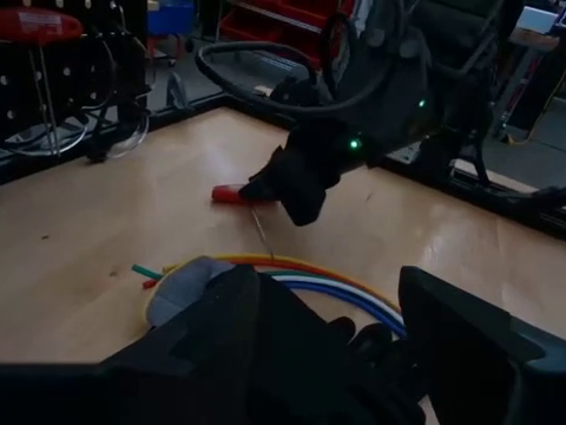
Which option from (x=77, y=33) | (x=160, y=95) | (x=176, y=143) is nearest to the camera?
(x=77, y=33)

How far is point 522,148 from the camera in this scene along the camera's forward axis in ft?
11.212

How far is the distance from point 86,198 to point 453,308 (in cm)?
37.7

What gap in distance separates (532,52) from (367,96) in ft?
7.725

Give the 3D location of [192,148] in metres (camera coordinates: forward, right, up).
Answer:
(0.514, -0.120, 0.086)

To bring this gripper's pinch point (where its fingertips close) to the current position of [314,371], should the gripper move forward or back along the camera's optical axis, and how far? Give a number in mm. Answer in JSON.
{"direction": "forward", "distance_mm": 115}

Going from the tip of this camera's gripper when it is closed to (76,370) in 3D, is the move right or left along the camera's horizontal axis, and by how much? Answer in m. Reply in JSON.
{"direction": "left", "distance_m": 0.032}

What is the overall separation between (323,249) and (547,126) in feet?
14.931

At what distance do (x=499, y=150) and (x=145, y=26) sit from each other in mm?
3455

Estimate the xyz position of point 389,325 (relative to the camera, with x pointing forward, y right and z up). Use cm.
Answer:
(31.6, 9.0, -9.4)

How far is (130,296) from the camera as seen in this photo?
11.40 inches

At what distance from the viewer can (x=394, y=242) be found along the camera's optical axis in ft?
1.419

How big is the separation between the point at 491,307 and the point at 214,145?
1.617 ft

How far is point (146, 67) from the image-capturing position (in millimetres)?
466

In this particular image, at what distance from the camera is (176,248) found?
1.134ft

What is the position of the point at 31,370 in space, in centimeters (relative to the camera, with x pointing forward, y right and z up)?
(3.6, -2.4, -1.5)

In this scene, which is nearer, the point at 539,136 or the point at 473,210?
the point at 473,210

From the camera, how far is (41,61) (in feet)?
1.201

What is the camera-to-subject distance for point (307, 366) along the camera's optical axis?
22.6 cm

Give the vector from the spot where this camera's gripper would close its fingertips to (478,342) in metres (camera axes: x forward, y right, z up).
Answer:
(-0.043, 0.022, -0.003)

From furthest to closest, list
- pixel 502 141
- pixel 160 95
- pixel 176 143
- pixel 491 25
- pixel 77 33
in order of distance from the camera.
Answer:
pixel 502 141 → pixel 160 95 → pixel 176 143 → pixel 77 33 → pixel 491 25

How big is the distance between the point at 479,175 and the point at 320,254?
0.340m

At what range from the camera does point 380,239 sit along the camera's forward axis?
0.433 metres

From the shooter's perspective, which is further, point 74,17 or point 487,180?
point 487,180

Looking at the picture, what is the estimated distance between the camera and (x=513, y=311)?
1.231 ft

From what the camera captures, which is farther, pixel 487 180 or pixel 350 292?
pixel 487 180

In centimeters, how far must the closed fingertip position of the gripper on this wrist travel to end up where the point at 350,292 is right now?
24.0
